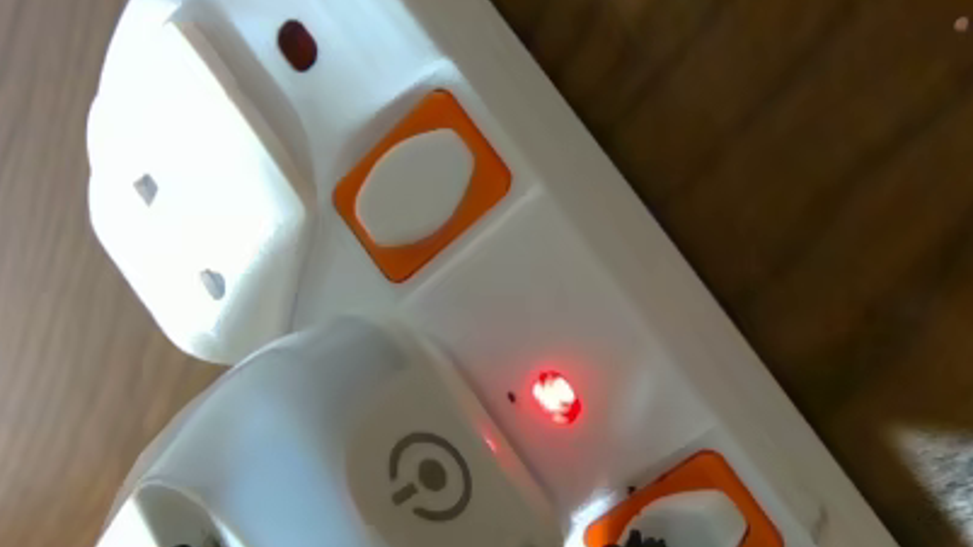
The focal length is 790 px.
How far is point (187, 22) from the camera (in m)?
0.10
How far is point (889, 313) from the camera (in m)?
0.09
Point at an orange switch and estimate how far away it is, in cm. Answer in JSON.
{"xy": [427, 182], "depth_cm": 9.5}
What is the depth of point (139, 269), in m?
0.12
